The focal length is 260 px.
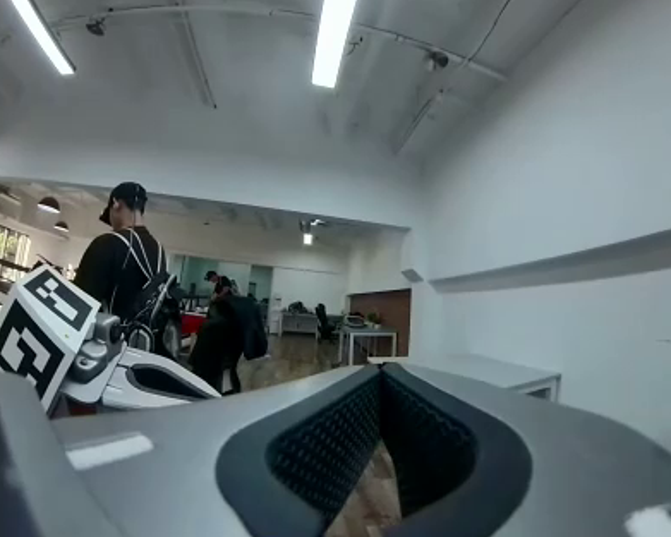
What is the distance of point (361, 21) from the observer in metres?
1.493

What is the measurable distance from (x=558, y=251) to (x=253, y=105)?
3.449 m

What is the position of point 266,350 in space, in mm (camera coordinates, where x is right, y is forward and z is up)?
(-505, 1883, -598)

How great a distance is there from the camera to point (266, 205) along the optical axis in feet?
9.543

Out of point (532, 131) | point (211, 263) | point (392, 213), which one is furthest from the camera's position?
point (211, 263)

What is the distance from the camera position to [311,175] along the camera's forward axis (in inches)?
117.70

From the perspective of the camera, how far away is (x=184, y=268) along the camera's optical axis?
17.488 ft

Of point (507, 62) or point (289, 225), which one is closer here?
point (507, 62)

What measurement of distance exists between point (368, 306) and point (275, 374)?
2.277 m

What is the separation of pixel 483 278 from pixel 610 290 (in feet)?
3.868

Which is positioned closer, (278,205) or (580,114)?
(580,114)

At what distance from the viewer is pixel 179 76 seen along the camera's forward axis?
95.13 inches

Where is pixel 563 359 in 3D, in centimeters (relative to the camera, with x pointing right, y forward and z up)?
(136.5, 119.1, -61.5)

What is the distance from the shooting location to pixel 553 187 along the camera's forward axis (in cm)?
117.5

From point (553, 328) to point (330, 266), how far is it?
4476 mm

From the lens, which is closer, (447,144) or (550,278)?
(550,278)

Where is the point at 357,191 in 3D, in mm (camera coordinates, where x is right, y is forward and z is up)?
(255, 3037, 935)

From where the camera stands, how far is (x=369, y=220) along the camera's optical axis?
3.028m

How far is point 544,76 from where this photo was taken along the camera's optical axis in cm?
111.2

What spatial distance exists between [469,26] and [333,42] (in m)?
1.096

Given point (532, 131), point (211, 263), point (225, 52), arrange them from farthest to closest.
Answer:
point (211, 263) > point (225, 52) > point (532, 131)

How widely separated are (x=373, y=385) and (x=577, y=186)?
1664 millimetres

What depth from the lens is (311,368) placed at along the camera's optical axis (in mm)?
4476
